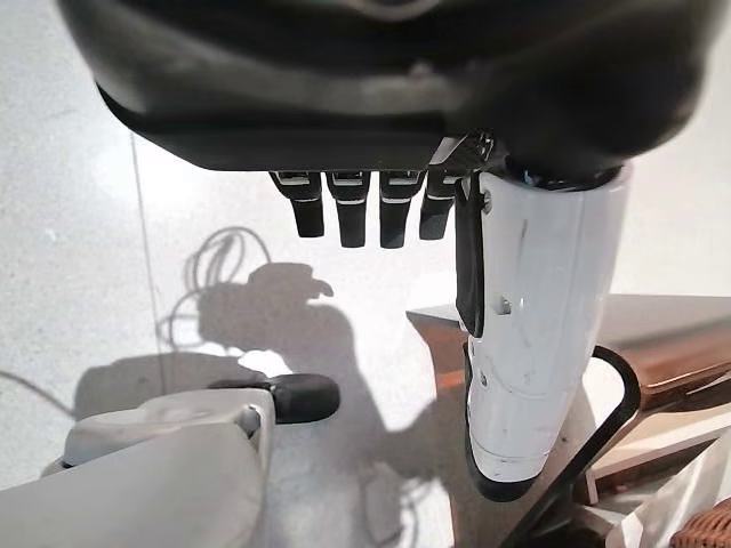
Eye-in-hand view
Depth of the surface at 70,337 from the viewer?
(A) 80 cm
(B) 47 cm
(C) 28 cm
B
Where along the depth axis is the surface at 81,404, counting from the camera?
(A) 46 cm
(B) 74 cm
A
How far is the surface at 414,488 away from the surface at 81,404?
(A) 26 cm
(B) 46 cm
B
Less than 40 cm between the lens and the surface at 98,235?
(A) No
(B) Yes
A
